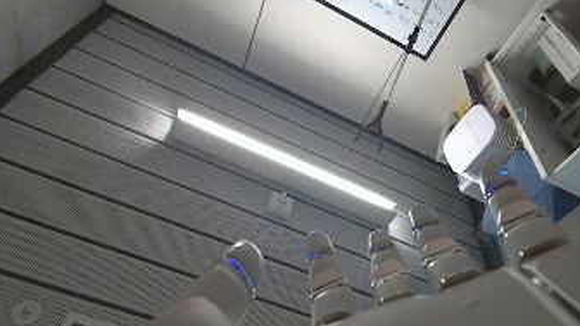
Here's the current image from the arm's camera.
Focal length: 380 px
- In this image, is the spot at (x=4, y=85) over 3 metres away from the camera?
- No.
- In this image, is the ceiling light at (x=296, y=166) over 3 metres away from the camera?
- No.
- In this image, is the spot at (x=346, y=30) over 5 metres away from the camera?
- No.
- In this image, is the spot at (x=71, y=140) over 3 metres away from the camera?
- No.
